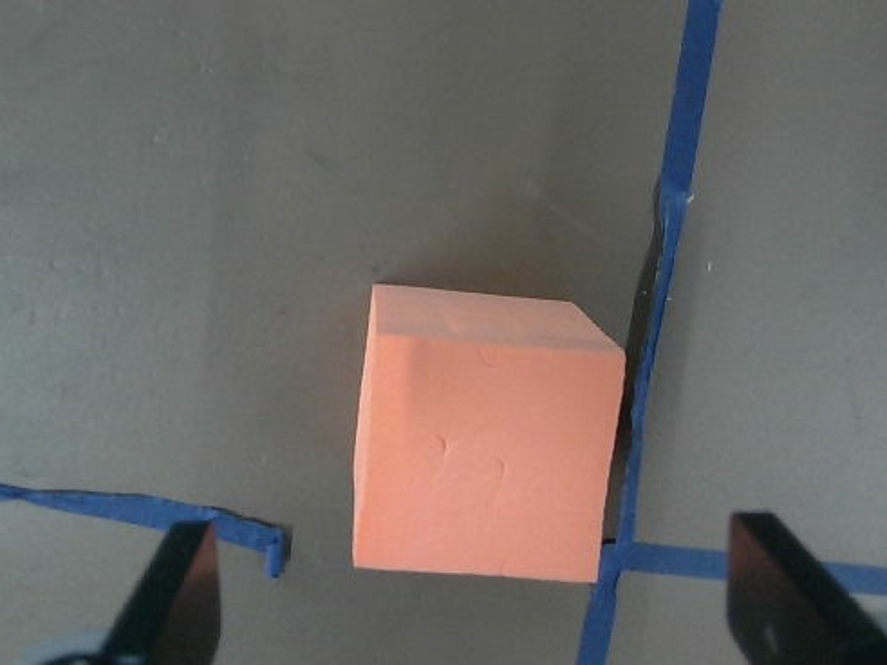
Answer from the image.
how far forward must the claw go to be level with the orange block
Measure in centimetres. 4.0
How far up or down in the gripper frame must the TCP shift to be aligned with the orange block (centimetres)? up 1.6
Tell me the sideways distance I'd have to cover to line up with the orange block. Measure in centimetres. right 0.8
